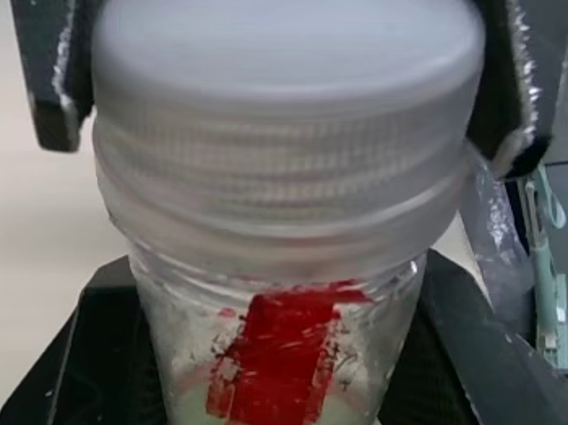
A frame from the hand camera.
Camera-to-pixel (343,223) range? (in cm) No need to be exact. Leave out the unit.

5

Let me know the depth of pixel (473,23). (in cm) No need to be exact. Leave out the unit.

6

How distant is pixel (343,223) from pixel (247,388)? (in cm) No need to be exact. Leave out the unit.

2

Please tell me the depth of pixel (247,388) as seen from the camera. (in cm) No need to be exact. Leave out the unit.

6

